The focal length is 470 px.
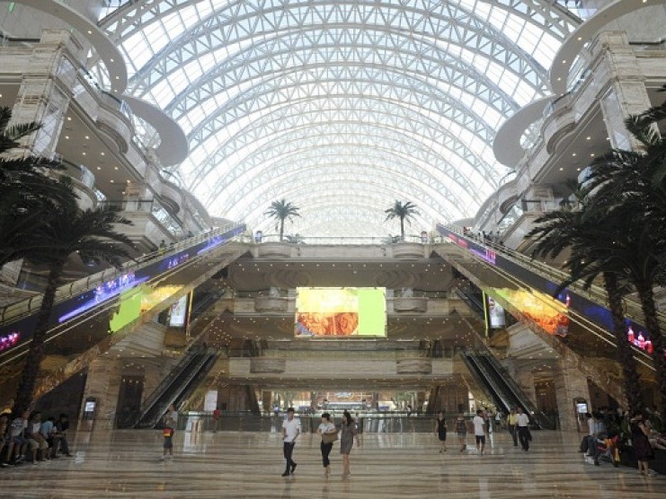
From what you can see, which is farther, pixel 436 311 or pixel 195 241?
pixel 436 311

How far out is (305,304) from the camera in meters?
40.7

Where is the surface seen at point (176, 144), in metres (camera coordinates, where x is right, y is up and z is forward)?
(-13.72, 9.28, 42.15)

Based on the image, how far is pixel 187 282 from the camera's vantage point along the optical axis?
25.6 meters

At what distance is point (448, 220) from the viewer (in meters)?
72.0

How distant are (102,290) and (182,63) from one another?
3286 centimetres

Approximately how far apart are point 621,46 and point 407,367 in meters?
28.1

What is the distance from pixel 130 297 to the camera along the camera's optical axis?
19.1m

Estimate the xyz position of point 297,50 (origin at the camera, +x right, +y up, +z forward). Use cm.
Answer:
(-358, 2048, 4897)

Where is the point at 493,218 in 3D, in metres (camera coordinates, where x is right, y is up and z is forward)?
(16.22, 3.12, 47.35)

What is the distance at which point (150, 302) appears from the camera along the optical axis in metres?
20.8

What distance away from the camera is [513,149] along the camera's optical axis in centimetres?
4222

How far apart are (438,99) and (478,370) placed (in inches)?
1323

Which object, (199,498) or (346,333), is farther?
(346,333)

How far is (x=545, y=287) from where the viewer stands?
18.5 meters

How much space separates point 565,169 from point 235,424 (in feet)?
91.5

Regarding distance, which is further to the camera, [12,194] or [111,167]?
[111,167]

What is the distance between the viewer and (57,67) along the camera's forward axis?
24.1 meters

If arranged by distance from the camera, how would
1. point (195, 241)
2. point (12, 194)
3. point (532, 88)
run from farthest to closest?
point (532, 88) > point (195, 241) > point (12, 194)

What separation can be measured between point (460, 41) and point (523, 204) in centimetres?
1838

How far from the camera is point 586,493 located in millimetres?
7807

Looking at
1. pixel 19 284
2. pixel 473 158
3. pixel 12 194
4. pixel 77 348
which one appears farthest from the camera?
pixel 473 158

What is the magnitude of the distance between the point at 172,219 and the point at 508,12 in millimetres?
31238
